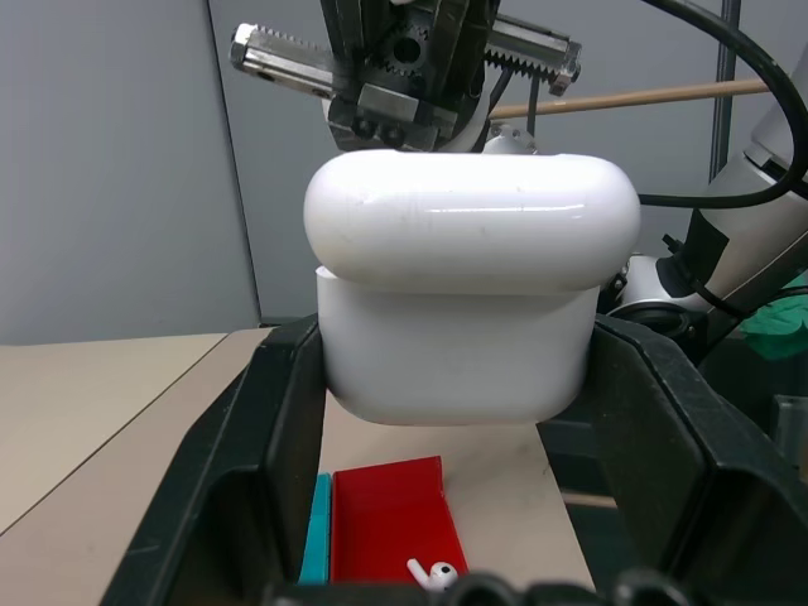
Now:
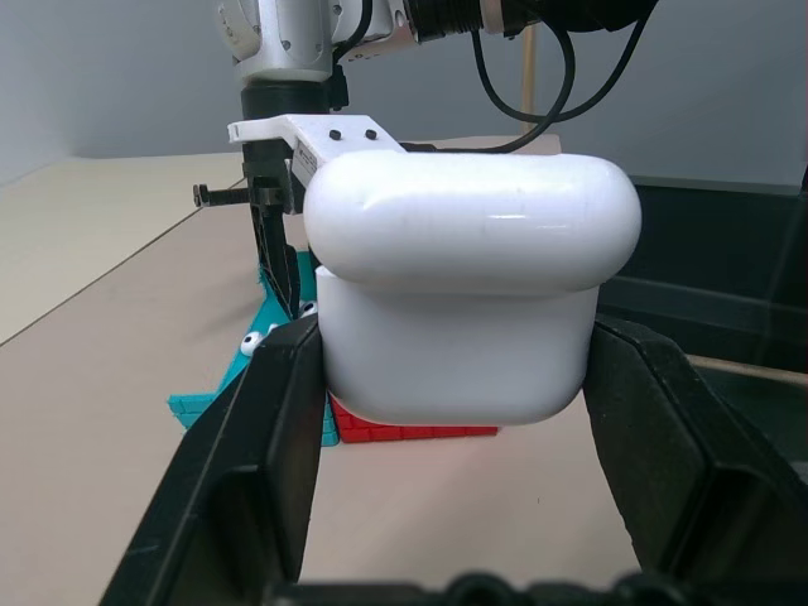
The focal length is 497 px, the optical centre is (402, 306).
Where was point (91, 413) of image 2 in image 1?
out of view
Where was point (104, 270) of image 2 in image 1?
[28, 501]
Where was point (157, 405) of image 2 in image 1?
out of view
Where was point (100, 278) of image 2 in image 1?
[23, 512]
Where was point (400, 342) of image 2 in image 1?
moved
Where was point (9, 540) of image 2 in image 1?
out of view
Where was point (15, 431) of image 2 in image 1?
out of view
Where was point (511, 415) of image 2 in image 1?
on the gripper
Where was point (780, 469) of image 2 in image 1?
on the gripper
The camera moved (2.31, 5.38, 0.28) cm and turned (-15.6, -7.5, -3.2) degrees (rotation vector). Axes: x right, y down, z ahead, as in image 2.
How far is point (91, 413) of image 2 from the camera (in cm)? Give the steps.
Same point in image 1: out of view, so can't triangulate
Estimated depth ≈ 25.8 cm
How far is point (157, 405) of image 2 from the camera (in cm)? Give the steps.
Same point in image 1: out of view, so can't triangulate
Estimated depth ≈ 25.9 cm
